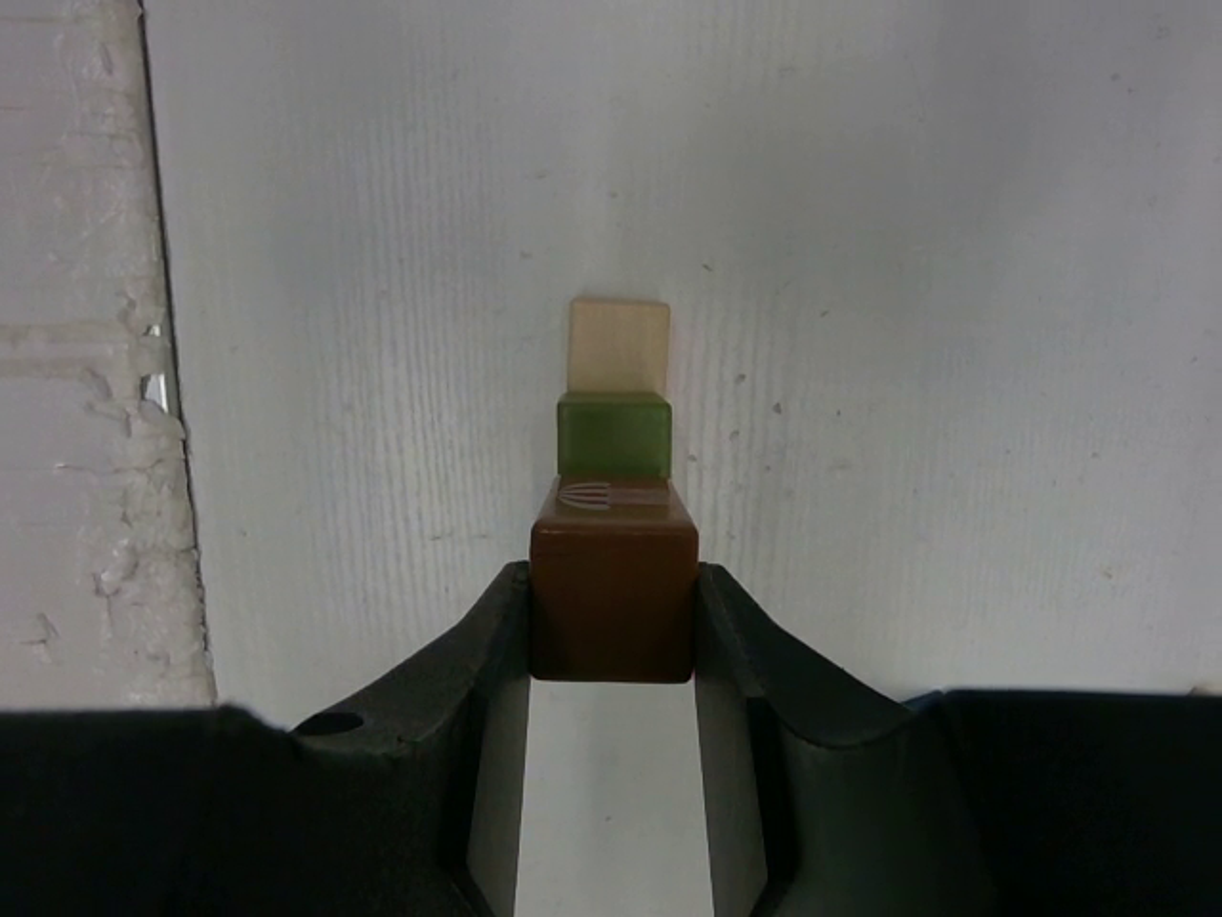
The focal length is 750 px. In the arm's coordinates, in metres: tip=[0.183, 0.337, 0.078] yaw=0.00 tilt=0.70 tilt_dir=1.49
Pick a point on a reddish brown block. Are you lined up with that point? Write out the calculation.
Reddish brown block: at (611, 574)
Going straight down, the gripper lands at: (619, 560)
Offset right in the picture ≈ -0.003 m
Offset up in the picture ≈ 0.003 m
Picture right, in the arm's axes = (cos(yaw), sin(yaw)) = (cos(0.00), sin(0.00)) = (1.000, 0.000)
Picture up, in the arm's axes = (-sin(yaw), cos(yaw)) = (0.000, 1.000)
Move = offset right · picture right + offset up · picture up = -0.003 · (1.000, 0.000) + 0.003 · (0.000, 1.000) = (-0.003, 0.003) m
Goal = tip + move = (0.183, 0.337) + (-0.003, 0.003) = (0.180, 0.340) m
Length of the move = √((-0.003)² + 0.003²) = 0.004 m
Lined up (within 0.02 m)? 0.004 < 0.02, so yes
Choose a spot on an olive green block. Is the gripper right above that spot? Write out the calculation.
Olive green block: at (613, 436)
Going straight down, the gripper lands at: (619, 560)
Offset right in the picture ≈ 0.001 m
Offset up in the picture ≈ 0.019 m
Picture right, in the arm's axes = (cos(yaw), sin(yaw)) = (cos(0.00), sin(0.00)) = (1.000, 0.000)
Picture up, in the arm's axes = (-sin(yaw), cos(yaw)) = (0.000, 1.000)
Move = offset right · picture right + offset up · picture up = 0.001 · (1.000, 0.000) + 0.019 · (0.000, 1.000) = (0.001, 0.019) m
Goal = tip + move = (0.183, 0.337) + (0.001, 0.019) = (0.184, 0.356) m
Length of the move = √(0.001² + 0.019²) = 0.019 m
Lined up (within 0.02 m)? 0.019 < 0.02, so yes
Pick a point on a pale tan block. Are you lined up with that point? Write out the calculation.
Pale tan block: at (619, 346)
Going straight down, the gripper lands at: (619, 560)
Offset right in the picture ≈ 0.004 m
Offset up in the picture ≈ 0.041 m
Picture right, in the arm's axes = (cos(yaw), sin(yaw)) = (cos(0.00), sin(0.00)) = (1.000, 0.000)
Picture up, in the arm's axes = (-sin(yaw), cos(yaw)) = (0.000, 1.000)
Move = offset right · picture right + offset up · picture up = 0.004 · (1.000, 0.000) + 0.041 · (0.000, 1.000) = (0.004, 0.041) m
Goal = tip + move = (0.183, 0.337) + (0.004, 0.041) = (0.187, 0.378) m
Length of the move = √(0.004² + 0.041²) = 0.041 m
Lined up (within 0.02 m)? 0.041 ≥ 0.02, so no
